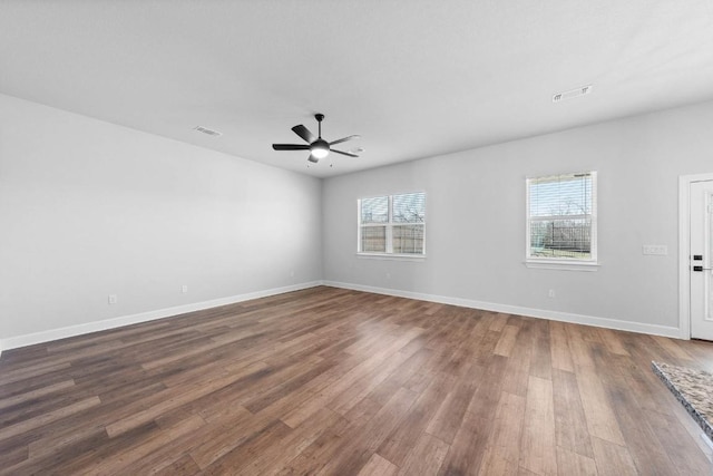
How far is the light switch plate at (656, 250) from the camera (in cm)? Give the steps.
Edge pixels: (642, 249), (667, 250)
Actual span ≈ 34.6 cm
Span in the image = √((667 - 642)² + (250 - 249)²) = 25 px
Focal length ≈ 260 px
Distance from the camera = focal length × actual span / span in the image = 260 × 34.6 / 25 = 359.8 cm
